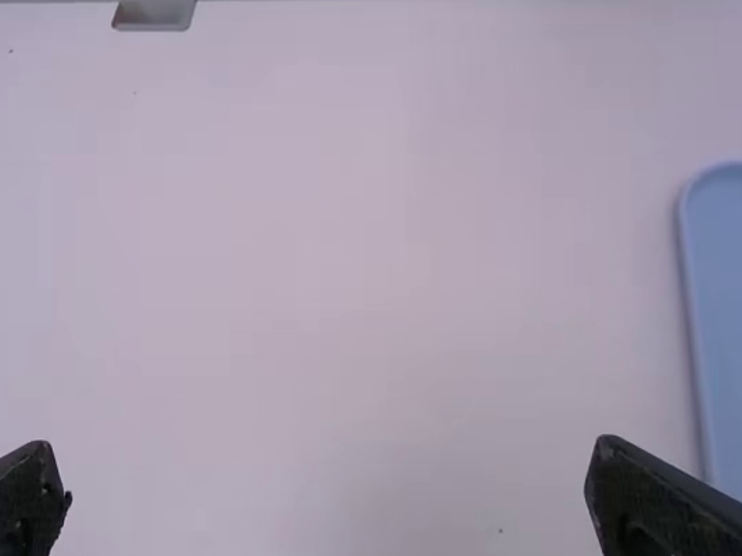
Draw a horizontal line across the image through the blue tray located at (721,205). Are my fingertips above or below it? below
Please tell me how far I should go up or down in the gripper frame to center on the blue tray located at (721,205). 0.027 m down
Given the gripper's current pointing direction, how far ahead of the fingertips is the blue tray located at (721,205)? 0.221 m
